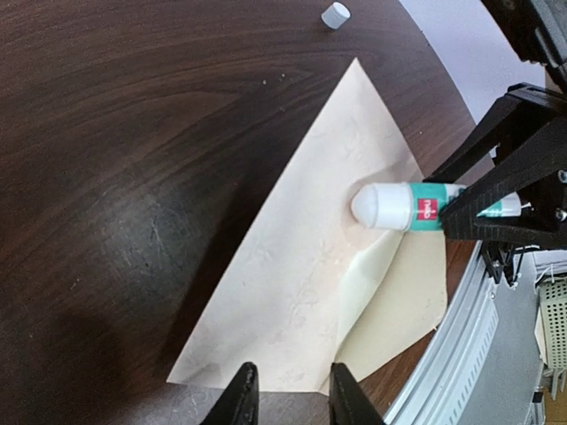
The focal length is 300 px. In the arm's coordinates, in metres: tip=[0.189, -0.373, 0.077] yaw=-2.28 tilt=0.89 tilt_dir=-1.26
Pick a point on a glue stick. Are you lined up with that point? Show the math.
Glue stick: pixel (383, 205)
Where the gripper would land if it went straight down: (253, 362)
Error right in the image ≈ 0.037 m
Error up in the image ≈ 0.066 m
Image right, in the arm's axes = (cos(yaw), sin(yaw)) = (cos(-2.28), sin(-2.28)) = (-0.651, -0.759)
Image up, in the arm's axes = (-sin(yaw), cos(yaw)) = (0.759, -0.651)
Move = error right × image right + error up × image up = 0.037 × (-0.651, -0.759) + 0.066 × (0.759, -0.651) = (0.026, -0.071) m
Target = tip + move = (0.189, -0.373) + (0.026, -0.071) = (0.215, -0.444) m
Length of the move = √(0.026² + (-0.071)²) = 0.076 m
Lined up (within 0.02 m)? 0.076 ≥ 0.02, so no
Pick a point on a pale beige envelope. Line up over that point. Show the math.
Pale beige envelope: pixel (296, 305)
Where the gripper would land if it went straight down: (253, 362)
Error right in the image ≈ 0.016 m
Error up in the image ≈ 0.026 m
Image right, in the arm's axes = (cos(yaw), sin(yaw)) = (cos(-2.28), sin(-2.28)) = (-0.651, -0.759)
Image up, in the arm's axes = (-sin(yaw), cos(yaw)) = (0.759, -0.651)
Move = error right × image right + error up × image up = 0.016 × (-0.651, -0.759) + 0.026 × (0.759, -0.651) = (0.009, -0.029) m
Target = tip + move = (0.189, -0.373) + (0.009, -0.029) = (0.198, -0.402) m
Length of the move = √(0.009² + (-0.029)²) = 0.030 m
Lined up already (within 0.02 m)? 0.030 ≥ 0.02, so no
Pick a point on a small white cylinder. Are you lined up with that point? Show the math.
Small white cylinder: pixel (337, 13)
Where the gripper would land if it went straight down: (253, 362)
Error right in the image ≈ 0.082 m
Error up in the image ≈ 0.311 m
Image right, in the arm's axes = (cos(yaw), sin(yaw)) = (cos(-2.28), sin(-2.28)) = (-0.651, -0.759)
Image up, in the arm's axes = (-sin(yaw), cos(yaw)) = (0.759, -0.651)
Move = error right × image right + error up × image up = 0.082 × (-0.651, -0.759) + 0.311 × (0.759, -0.651) = (0.183, -0.265) m
Target = tip + move = (0.189, -0.373) + (0.183, -0.265) = (0.372, -0.638) m
Length of the move = √(0.183² + (-0.265)²) = 0.322 m
Lined up (within 0.02 m)? 0.322 ≥ 0.02, so no
